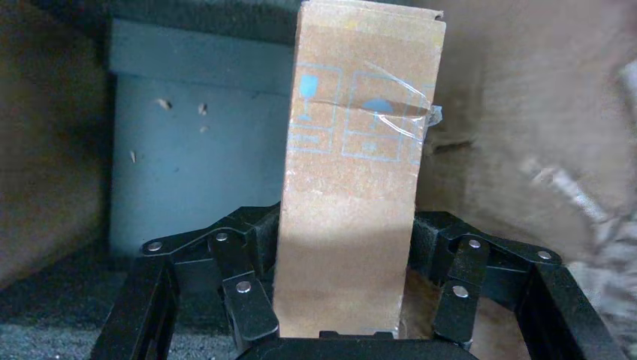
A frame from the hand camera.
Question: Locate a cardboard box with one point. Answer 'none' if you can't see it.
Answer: [353, 188]

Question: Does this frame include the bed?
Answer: No.

